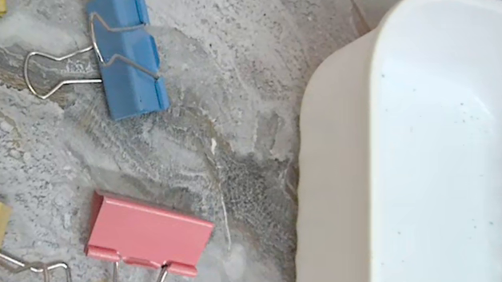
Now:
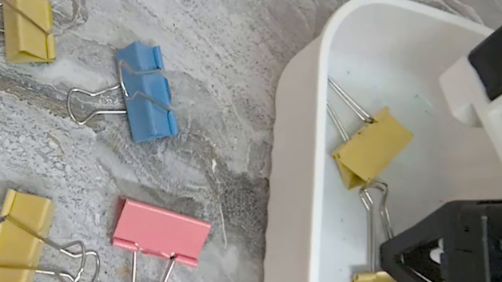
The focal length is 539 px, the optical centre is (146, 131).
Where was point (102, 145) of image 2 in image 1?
[72, 125]
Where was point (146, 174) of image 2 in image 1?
[129, 160]
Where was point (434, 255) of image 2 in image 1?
moved
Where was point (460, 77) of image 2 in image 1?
moved
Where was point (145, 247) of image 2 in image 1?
[130, 255]
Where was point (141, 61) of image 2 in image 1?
[120, 14]
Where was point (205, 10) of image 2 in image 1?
out of view
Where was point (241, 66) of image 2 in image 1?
[245, 19]
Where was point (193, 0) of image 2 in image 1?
out of view
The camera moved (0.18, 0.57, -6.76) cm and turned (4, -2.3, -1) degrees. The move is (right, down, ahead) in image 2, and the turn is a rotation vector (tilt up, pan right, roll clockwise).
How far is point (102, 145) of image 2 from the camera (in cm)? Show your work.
Same point in image 1: (72, 125)
Lens distortion: small
With the camera's turn undone = (72, 125) rotated by (-4, 2.3, 1) degrees = (94, 162)
Parallax in y = 162 - 145 = 17 px
Pixels from centre = 162 - 131 = 31 px
Depth = (focal length * move down - pixels from centre * move ahead) / parallax = (539 * 0.57 - 31 * (-6.76)) / 17 = (307.23 - (-209.56)) / 17 = 516.79 / 17 = 30.4 cm
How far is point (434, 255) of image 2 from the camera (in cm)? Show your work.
Same point in image 1: it moved, so can't triangulate
Depth: about 28.6 cm
